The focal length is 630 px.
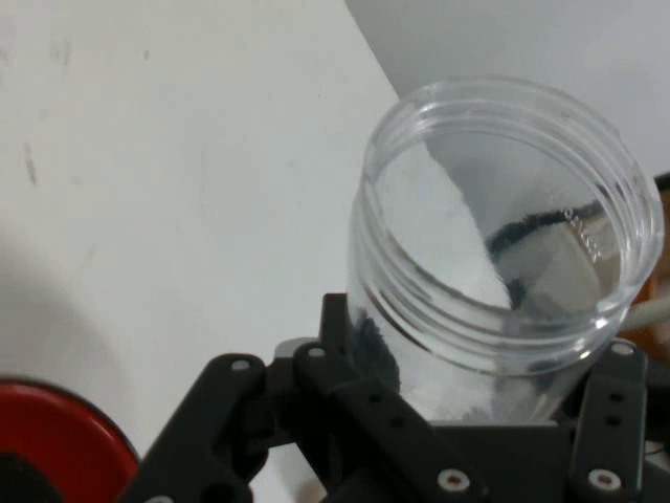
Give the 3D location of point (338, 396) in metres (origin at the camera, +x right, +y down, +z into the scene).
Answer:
(0.001, 0.027, 0.117)

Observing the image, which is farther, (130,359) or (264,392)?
(130,359)

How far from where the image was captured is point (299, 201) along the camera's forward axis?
0.590 meters

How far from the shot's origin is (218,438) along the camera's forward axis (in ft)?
0.371

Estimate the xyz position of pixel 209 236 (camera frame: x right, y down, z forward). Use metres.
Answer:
(-0.099, -0.011, 0.496)

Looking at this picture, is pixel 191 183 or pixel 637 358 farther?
pixel 191 183

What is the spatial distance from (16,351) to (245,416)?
285mm

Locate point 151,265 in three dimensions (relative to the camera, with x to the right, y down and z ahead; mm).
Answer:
(-130, 11, 448)

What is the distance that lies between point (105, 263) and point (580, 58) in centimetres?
72.2

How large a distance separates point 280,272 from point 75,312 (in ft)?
0.606

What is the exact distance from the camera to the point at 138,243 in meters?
0.446

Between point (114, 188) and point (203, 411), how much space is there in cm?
35.8

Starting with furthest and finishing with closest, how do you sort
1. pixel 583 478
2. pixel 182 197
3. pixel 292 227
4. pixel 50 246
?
1. pixel 292 227
2. pixel 182 197
3. pixel 50 246
4. pixel 583 478

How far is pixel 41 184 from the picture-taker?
0.406 metres

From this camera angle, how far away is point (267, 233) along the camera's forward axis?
0.545 meters

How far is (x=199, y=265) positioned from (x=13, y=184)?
0.456ft

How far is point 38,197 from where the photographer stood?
0.403 metres

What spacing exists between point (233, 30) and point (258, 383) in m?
0.521

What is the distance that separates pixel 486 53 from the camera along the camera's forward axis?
889mm

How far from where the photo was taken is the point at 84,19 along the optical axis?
0.470 m

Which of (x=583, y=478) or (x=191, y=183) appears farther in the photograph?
(x=191, y=183)

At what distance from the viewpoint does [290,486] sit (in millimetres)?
478

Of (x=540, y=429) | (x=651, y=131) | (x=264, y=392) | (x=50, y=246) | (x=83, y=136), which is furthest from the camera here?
(x=651, y=131)
